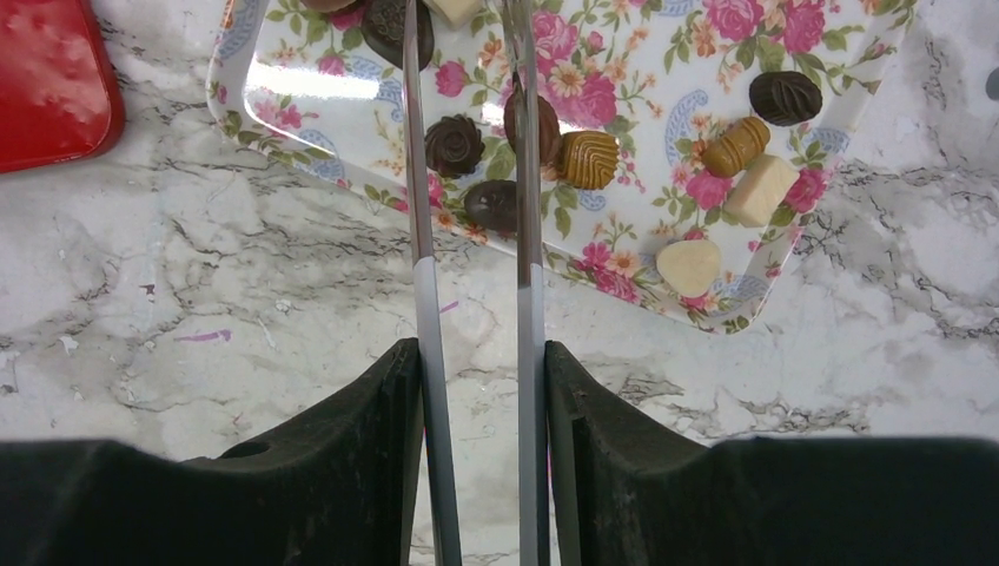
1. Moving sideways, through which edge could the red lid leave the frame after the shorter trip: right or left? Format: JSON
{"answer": "left"}
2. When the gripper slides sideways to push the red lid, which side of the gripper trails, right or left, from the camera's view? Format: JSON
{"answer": "right"}
